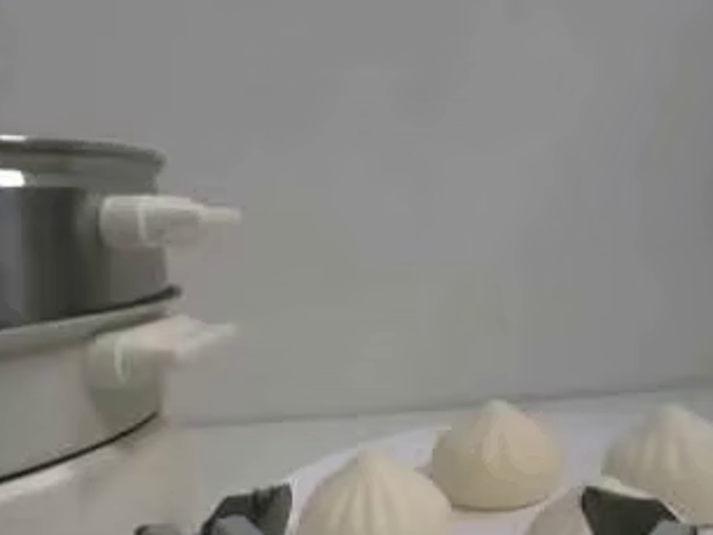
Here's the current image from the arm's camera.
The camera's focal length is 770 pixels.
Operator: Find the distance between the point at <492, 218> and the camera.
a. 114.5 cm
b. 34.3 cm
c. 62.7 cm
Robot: c. 62.7 cm
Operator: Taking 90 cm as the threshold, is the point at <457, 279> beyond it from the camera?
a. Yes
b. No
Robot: b. No
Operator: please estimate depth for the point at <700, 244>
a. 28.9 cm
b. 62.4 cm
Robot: b. 62.4 cm
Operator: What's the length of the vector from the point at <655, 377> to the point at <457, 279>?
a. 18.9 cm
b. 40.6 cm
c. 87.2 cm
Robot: a. 18.9 cm
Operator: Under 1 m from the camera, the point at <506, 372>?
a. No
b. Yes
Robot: b. Yes
